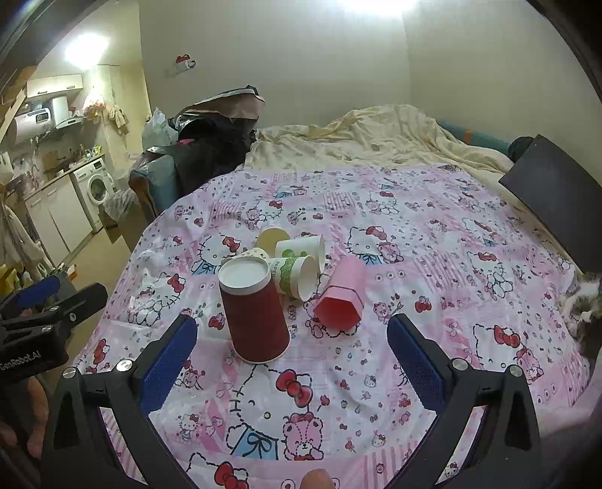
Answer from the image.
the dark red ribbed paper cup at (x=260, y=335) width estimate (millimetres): 65
